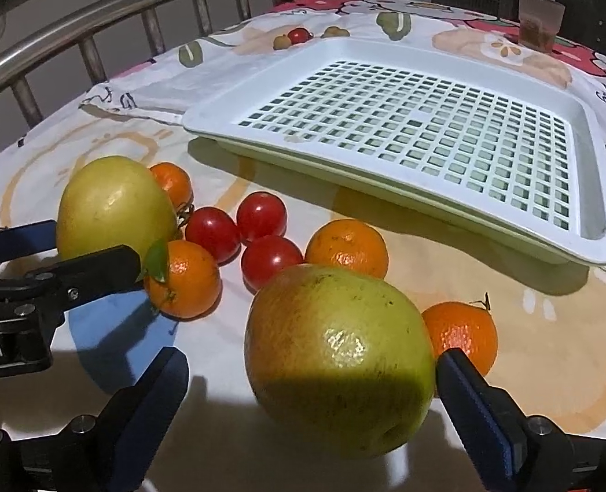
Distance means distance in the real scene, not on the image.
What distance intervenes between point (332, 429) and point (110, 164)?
161mm

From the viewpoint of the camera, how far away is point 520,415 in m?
0.069

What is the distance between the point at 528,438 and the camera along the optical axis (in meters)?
0.061

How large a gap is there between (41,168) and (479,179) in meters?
0.396

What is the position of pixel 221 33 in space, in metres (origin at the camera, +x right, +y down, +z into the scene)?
(-0.132, -0.342, 0.488)

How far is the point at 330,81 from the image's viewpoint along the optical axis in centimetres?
33.1

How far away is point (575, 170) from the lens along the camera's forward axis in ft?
0.702

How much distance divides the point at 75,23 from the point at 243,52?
0.317 metres

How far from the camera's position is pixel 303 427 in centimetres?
9.5

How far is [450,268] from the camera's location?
179 millimetres

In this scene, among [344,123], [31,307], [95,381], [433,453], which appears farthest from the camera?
[344,123]

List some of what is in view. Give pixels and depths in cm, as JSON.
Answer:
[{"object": "white slotted tray", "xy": [428, 135], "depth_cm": 25.4}]

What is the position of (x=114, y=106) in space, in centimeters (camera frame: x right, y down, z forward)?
(-22.7, -16.9, 36.1)

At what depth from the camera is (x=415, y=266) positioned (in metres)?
0.184

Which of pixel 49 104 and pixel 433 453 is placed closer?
pixel 433 453

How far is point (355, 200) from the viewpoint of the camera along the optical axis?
0.746 feet

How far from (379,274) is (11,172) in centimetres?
39.4

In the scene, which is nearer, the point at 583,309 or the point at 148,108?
the point at 583,309
